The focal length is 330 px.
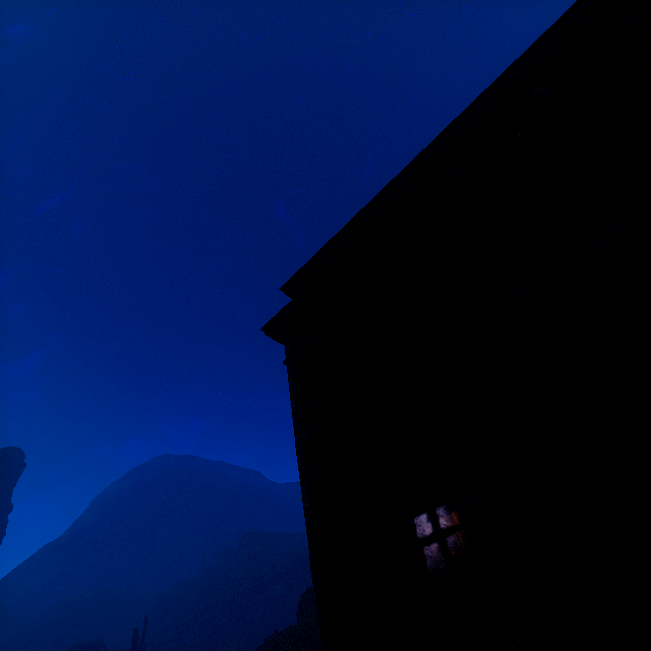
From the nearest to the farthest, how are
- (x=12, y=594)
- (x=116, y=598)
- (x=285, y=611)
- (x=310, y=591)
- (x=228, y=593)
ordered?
(x=310, y=591) → (x=285, y=611) → (x=228, y=593) → (x=116, y=598) → (x=12, y=594)

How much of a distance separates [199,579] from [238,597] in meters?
11.2

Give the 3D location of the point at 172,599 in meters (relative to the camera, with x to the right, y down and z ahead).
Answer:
(-25.53, 45.71, 54.28)

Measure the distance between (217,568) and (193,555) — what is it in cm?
2001

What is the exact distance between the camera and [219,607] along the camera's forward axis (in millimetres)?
49094

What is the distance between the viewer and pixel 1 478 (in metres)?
56.2

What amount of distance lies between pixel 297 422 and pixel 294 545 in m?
75.0

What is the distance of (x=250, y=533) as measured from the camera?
213 ft

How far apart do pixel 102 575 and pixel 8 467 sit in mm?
35798

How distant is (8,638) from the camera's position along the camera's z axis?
53.6 metres

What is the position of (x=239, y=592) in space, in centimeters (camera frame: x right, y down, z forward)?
(-1334, 4143, 5050)

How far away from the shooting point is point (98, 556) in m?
78.4

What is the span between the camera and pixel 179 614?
166 feet

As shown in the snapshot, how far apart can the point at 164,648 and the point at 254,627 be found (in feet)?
46.8

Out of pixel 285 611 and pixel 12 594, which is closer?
pixel 285 611

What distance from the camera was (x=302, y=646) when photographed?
18203 millimetres

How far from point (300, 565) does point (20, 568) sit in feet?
242

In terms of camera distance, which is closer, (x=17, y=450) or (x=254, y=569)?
(x=254, y=569)

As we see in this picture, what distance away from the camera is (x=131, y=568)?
250ft

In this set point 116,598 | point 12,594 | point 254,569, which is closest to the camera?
point 254,569

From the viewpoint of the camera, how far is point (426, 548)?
673 cm

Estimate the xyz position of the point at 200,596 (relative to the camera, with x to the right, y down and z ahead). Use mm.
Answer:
(-20026, 43567, 52312)

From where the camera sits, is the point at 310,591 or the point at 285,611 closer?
the point at 310,591
